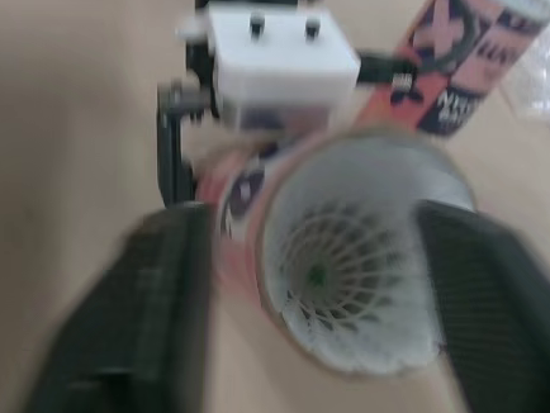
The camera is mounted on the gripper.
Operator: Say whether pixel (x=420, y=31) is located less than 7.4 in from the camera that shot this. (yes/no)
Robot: No
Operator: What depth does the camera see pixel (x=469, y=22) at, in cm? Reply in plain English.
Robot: From where the picture was taken, pixel (x=469, y=22) is about 25 cm away.
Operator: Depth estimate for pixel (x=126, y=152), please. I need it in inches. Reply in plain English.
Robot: The distance from the camera to pixel (x=126, y=152) is 11 in.
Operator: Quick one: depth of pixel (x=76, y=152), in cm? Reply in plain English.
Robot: Pixel (x=76, y=152) appears at a camera distance of 28 cm.
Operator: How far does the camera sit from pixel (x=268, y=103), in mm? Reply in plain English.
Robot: Pixel (x=268, y=103) lies at roughly 155 mm from the camera.
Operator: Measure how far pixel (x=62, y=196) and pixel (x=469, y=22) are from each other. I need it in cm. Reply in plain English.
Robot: A straight line from pixel (x=62, y=196) to pixel (x=469, y=22) would be 23 cm long.
